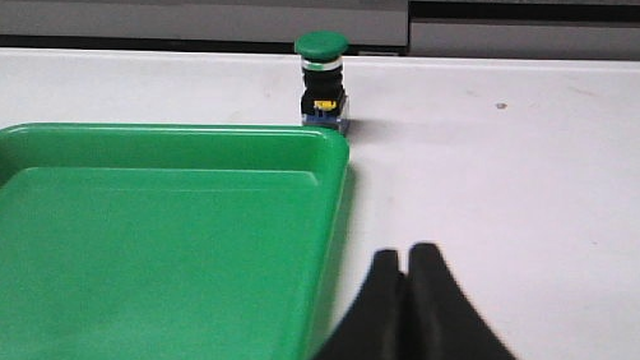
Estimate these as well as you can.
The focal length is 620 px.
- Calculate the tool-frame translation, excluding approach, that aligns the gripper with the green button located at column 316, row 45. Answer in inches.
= left by 2.4, down by 1.2
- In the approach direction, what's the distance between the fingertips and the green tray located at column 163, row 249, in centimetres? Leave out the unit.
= 22.6
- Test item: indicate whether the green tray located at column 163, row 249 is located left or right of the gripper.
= left
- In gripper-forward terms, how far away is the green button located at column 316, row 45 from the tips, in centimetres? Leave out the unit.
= 33.3
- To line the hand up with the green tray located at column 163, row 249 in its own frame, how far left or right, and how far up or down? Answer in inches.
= left by 5.6, down by 5.1
